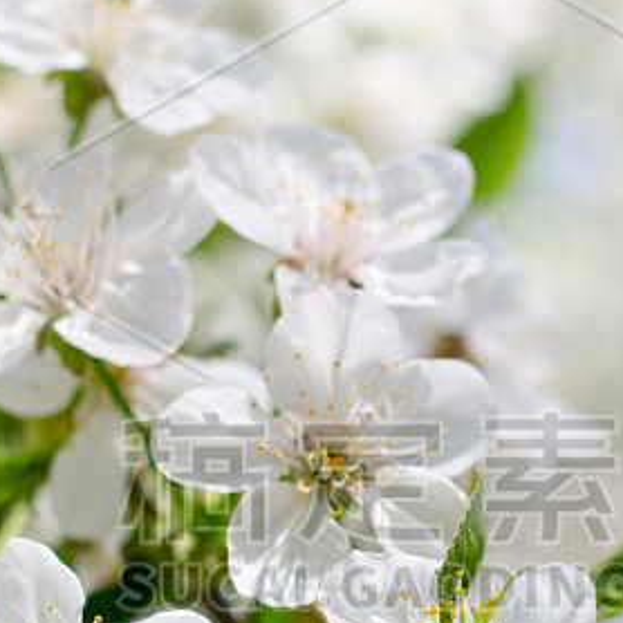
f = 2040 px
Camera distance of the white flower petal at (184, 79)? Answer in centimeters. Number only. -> 19.8
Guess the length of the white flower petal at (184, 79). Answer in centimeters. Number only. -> 1.5
